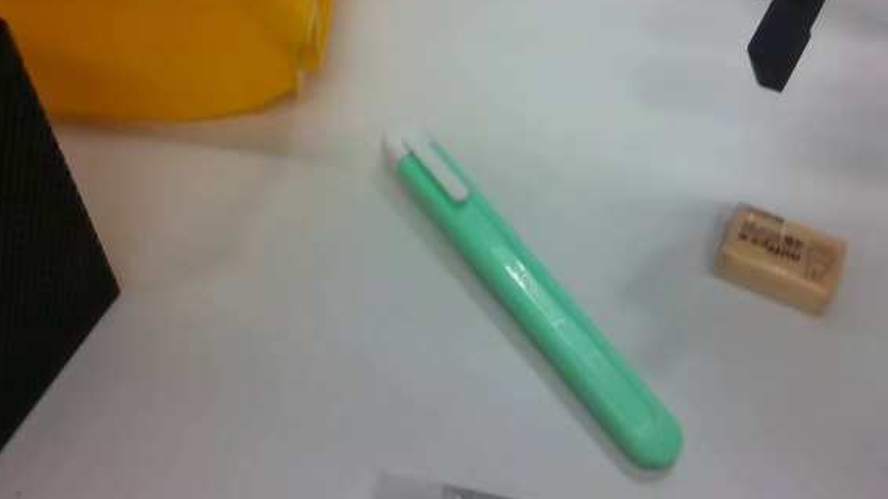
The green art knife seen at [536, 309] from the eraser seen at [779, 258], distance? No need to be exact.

7 cm

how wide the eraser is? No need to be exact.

2 cm

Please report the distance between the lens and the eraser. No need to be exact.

28 cm

